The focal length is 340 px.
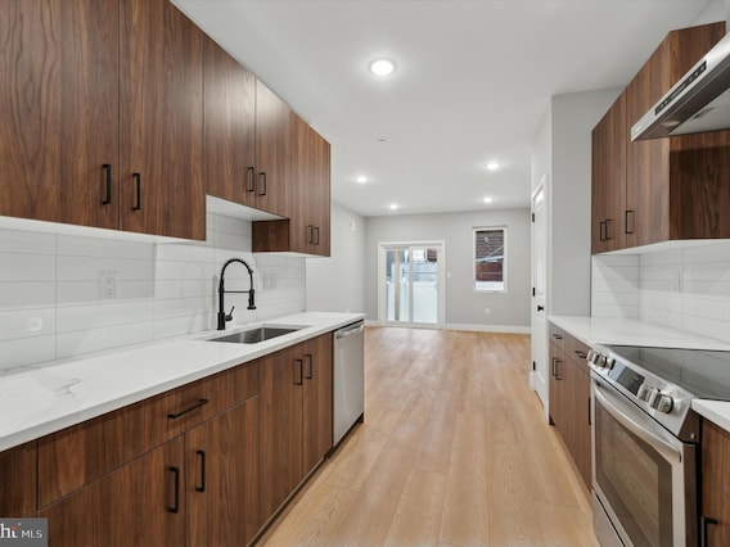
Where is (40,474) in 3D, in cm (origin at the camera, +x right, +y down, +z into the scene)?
(-73, 45, 78)

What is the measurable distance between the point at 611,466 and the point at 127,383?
1.89m

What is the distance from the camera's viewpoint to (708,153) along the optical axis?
157cm

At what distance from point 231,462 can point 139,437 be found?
1.54ft

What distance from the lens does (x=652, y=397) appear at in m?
1.07

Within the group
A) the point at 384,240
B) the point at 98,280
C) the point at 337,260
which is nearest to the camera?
the point at 98,280

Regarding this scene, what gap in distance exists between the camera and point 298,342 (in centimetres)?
185

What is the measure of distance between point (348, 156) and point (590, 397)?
11.6 ft

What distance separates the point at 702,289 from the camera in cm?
188

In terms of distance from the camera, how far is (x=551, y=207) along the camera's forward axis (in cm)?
274

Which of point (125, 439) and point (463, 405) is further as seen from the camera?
point (463, 405)

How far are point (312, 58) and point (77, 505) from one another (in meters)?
2.53

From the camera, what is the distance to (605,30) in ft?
6.60

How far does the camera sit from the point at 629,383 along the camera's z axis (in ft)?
4.09

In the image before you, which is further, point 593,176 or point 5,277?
point 593,176

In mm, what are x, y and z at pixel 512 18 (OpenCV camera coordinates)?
(835, -1446, 1909)

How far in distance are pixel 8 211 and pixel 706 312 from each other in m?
3.02

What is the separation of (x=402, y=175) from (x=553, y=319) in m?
3.17

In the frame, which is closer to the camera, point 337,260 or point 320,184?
point 320,184

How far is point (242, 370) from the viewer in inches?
55.5

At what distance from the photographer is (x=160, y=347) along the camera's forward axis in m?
1.59

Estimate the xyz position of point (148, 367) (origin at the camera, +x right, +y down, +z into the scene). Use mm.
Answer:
(-771, 336, 1220)

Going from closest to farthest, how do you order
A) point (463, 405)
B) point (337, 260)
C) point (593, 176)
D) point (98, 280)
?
point (98, 280)
point (593, 176)
point (463, 405)
point (337, 260)
